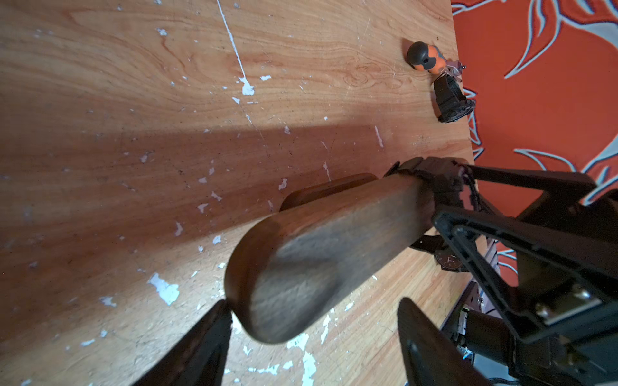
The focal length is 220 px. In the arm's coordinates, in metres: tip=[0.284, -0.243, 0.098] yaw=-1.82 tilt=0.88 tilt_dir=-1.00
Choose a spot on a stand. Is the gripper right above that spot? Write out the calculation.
Stand: at (333, 240)
Spot straight below the gripper: (312, 308)
Gap right in the picture: about 0.006 m
Gap up in the picture: about 0.028 m
Picture right, in the arm's axes = (cos(yaw), sin(yaw)) = (cos(-1.82), sin(-1.82)) = (-0.247, -0.969)
Picture up, in the arm's axes = (-sin(yaw), cos(yaw)) = (0.969, -0.247)
Move = gap right * picture right + gap up * picture up = 0.006 * (-0.247, -0.969) + 0.028 * (0.969, -0.247) = (0.026, -0.013) m
Target = tip + move = (0.284, -0.243) + (0.026, -0.013) = (0.310, -0.256) m
Length of the move = sqrt(0.026^2 + (-0.013)^2) = 0.029 m
Lined up (within 0.02 m)? 0.029 >= 0.02, so no
